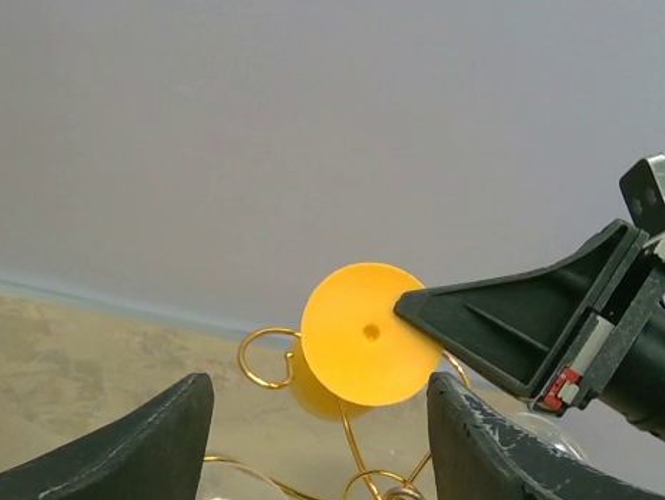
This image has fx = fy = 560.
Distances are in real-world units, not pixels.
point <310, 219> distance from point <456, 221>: 190 mm
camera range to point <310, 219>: 696 mm
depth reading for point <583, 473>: 79 mm
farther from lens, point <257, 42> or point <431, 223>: Point <431, 223>
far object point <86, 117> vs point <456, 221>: Point <456, 221>
